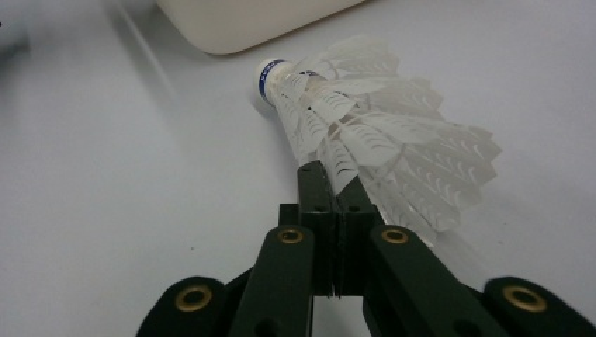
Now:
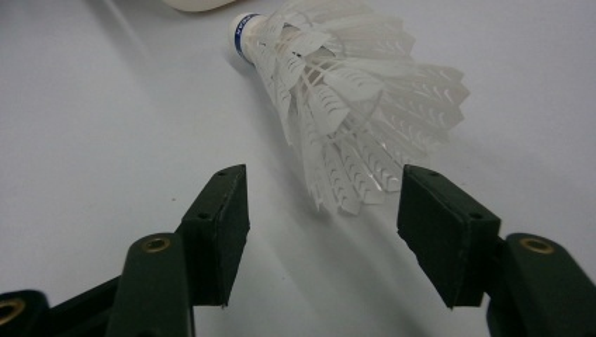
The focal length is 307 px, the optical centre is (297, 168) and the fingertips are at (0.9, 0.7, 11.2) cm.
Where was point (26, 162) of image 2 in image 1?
[55, 203]
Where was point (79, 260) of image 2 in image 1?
[97, 310]
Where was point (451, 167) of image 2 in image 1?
[486, 224]
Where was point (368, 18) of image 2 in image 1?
[395, 75]
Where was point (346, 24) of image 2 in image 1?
[371, 78]
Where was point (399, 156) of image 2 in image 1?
[426, 210]
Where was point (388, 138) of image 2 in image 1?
[414, 190]
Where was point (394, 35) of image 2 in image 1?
[421, 92]
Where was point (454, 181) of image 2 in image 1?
[488, 240]
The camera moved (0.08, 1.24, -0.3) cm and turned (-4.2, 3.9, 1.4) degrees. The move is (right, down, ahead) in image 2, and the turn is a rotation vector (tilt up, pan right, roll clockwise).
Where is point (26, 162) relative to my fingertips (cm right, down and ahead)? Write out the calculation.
Match in image 1: (55, 203)
Lens distortion: small
Corrected for the turn = (55, 203) rotated by (4.2, -3.9, -1.4) degrees = (22, 188)
Disparity in y = 188 - 162 = 26 px
Pixels from centre = 188 - 168 = 20 px
Depth = (focal length * move down - pixels from centre * move ahead) / disparity = (307 * 1.24 - 20 * (-0.3)) / 26 = (380.68 - (-6)) / 26 = 386.68 / 26 = 14.9 cm
Right of the camera = (x - centre x) * depth / focal length = (26 - 297) * 14.9 / 307 = -13.2 cm
Down from the camera = (y - centre y) * depth / focal length = (162 - 168) * 14.9 / 307 = -0.3 cm
Offset = (right, down, depth) - fingertips = (-13.2, -0.3, 14.9) - (0.9, 0.7, 11.2) = (-14.1, -1.0, 3.7) cm
Between the fingers? no
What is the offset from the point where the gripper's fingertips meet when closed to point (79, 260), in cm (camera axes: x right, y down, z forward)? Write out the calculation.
Match in image 1: (97, 310)
Lens distortion: small
Corrected for the turn = (97, 310) rotated by (4.2, -3.9, -1.4) degrees = (76, 295)
Disparity in y = 295 - 260 = 35 px
Pixels from centre = 295 - 168 = 127 px
Depth = (focal length * move down - pixels from centre * move ahead) / disparity = (307 * 1.24 - 127 * (-0.3)) / 35 = (380.68 - (-38.1)) / 35 = 418.78 / 35 = 12.0 cm
Right of the camera = (x - centre x) * depth / focal length = (79 - 297) * 12.0 / 307 = -8.5 cm
Down from the camera = (y - centre y) * depth / focal length = (260 - 168) * 12.0 / 307 = 3.6 cm
Offset = (right, down, depth) - fingertips = (-8.5, 3.6, 12.0) - (0.9, 0.7, 11.2) = (-9.4, 2.9, 0.8) cm
Between the fingers? no
